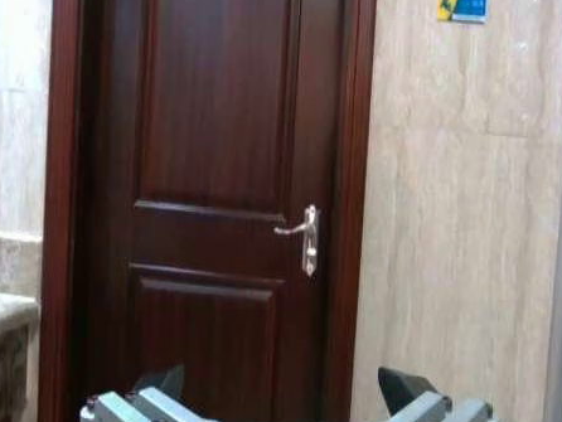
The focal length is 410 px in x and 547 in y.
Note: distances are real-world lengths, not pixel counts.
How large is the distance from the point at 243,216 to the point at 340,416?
1.563 feet

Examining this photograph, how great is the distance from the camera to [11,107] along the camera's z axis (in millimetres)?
1060

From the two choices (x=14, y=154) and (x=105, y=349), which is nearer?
(x=14, y=154)

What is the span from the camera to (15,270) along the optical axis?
40.55 inches

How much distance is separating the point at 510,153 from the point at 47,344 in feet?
4.105

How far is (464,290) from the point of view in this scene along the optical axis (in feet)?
3.523

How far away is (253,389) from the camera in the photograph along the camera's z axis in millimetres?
1154

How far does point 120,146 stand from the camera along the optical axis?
3.803 ft

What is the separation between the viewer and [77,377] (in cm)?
109.7

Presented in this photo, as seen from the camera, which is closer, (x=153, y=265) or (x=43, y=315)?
(x=43, y=315)

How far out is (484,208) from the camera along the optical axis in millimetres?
1084

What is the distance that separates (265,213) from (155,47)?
18.47 inches

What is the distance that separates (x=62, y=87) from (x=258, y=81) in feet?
1.693

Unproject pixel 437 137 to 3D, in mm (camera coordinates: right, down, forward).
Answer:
(400, -139, 1087)

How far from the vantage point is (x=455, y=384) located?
105.9 centimetres

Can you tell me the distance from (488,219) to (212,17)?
0.846m

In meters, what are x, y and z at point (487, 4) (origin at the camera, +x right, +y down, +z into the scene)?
(0.524, -0.395, 1.100)

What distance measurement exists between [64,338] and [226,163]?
0.555 metres

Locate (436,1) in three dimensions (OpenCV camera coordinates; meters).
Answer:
(0.396, -0.401, 1.098)

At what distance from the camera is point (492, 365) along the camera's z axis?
1067 millimetres
